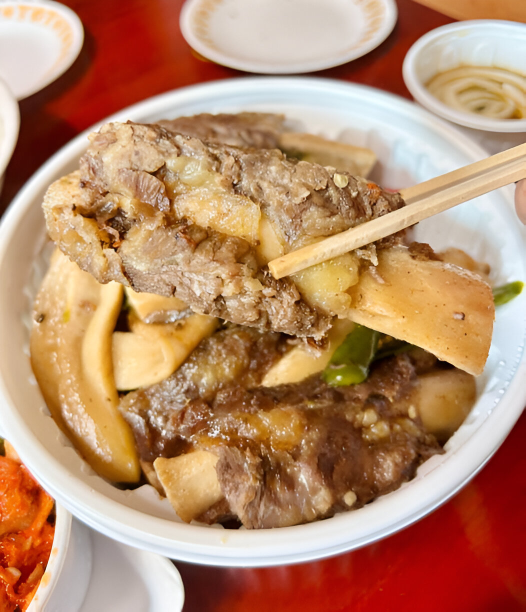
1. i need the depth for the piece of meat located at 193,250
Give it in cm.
15.6 centimetres
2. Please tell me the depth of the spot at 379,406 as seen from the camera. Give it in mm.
192 millimetres
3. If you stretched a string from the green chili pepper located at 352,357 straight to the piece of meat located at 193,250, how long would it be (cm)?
6.6 centimetres
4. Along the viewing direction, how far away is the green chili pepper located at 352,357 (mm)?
195 millimetres
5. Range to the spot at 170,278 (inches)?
6.4 inches
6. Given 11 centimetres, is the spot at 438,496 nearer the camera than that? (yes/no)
no
